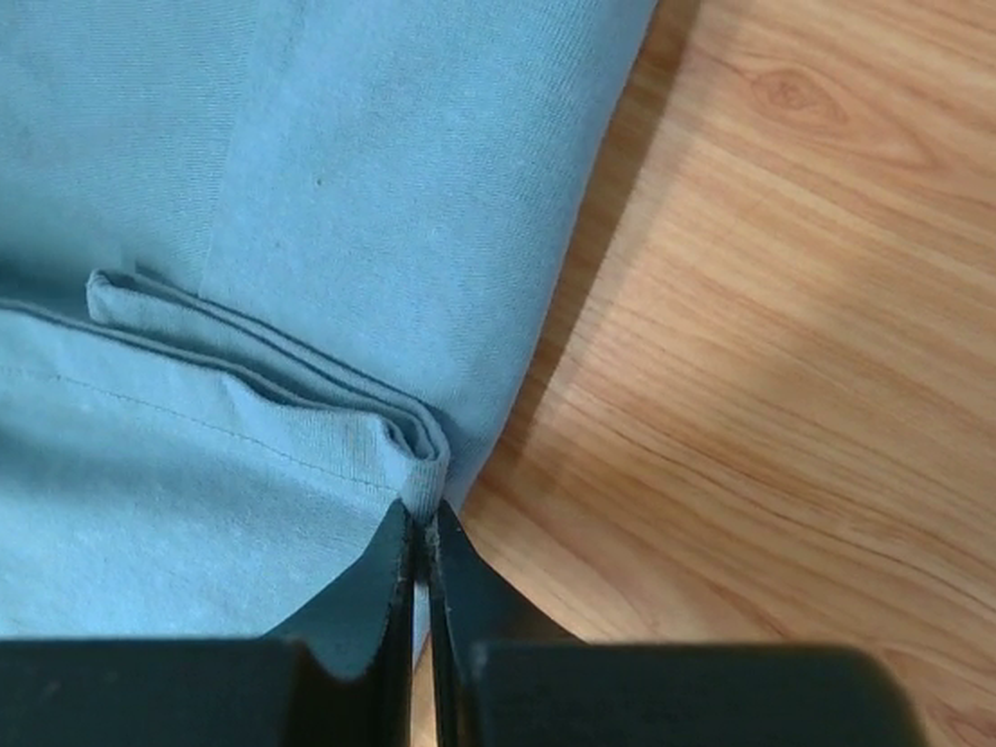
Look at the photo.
Sideways move to line up with the fabric located at 209,261, please. Measure in centimeters. Use a full sentence.
The lateral offset of the fabric located at 209,261 from the gripper fingertips is 4.8 cm left.
What's the approach-axis offset to the fabric located at 209,261 from the fingertips? Measure in centimeters. Use a full sentence.
Along the gripper's pointing direction, the fabric located at 209,261 lies ahead of the fingertips by 4.9 cm.
